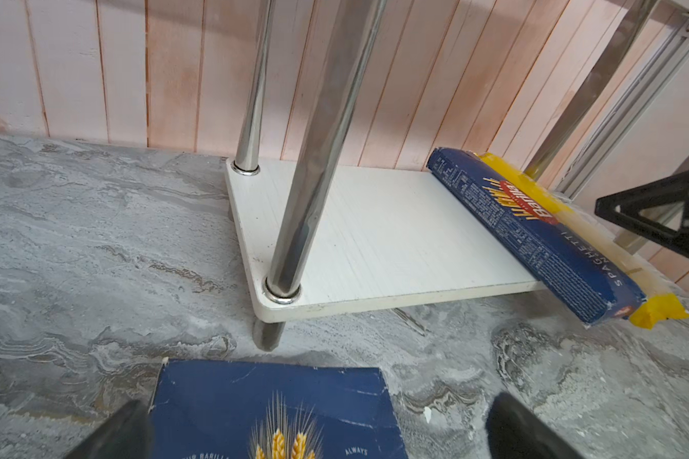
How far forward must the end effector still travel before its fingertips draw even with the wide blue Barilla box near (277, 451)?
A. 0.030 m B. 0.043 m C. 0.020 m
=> B. 0.043 m
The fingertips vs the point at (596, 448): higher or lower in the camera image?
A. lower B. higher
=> B. higher
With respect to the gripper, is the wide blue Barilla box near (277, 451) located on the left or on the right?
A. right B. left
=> B. left
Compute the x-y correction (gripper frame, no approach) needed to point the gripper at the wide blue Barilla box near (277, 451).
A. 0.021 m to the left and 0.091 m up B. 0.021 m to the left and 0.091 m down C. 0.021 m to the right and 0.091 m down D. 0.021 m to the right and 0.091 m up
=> B. 0.021 m to the left and 0.091 m down
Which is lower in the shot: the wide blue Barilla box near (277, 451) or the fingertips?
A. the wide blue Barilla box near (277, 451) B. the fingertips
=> A. the wide blue Barilla box near (277, 451)
